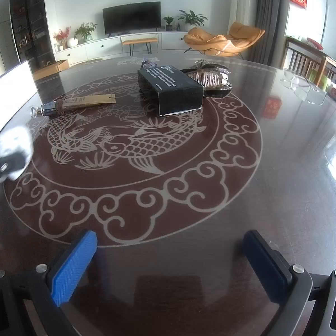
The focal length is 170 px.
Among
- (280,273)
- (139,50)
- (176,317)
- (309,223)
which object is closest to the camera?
(280,273)

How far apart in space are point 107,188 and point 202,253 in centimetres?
9.7

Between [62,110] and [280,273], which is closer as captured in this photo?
[280,273]

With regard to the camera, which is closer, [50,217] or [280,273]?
[280,273]

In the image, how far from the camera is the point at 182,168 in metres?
0.16

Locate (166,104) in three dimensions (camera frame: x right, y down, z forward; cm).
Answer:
(-0.2, -7.9, 20.6)

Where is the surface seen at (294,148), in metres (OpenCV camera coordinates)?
(0.169, -0.031, 0.185)

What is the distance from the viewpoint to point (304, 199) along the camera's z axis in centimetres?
13.5

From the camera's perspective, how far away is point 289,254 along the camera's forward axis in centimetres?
10.3

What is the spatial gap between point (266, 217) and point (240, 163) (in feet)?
0.20

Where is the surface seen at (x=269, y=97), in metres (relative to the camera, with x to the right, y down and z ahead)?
(0.199, -0.145, 0.281)

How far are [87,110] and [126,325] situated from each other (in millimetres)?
272

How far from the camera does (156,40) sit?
2.04 m

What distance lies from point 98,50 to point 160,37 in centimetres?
101.5

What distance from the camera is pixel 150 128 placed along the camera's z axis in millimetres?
201

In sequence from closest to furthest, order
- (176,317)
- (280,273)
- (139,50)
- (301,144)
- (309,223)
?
(280,273), (176,317), (309,223), (301,144), (139,50)

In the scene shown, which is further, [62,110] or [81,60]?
[81,60]

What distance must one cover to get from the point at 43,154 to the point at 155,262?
0.613 ft

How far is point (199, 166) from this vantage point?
0.16 meters

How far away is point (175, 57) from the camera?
0.44 metres

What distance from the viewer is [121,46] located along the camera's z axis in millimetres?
2232

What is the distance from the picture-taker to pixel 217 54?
165.1 cm

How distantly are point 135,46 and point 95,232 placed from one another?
2.91 metres
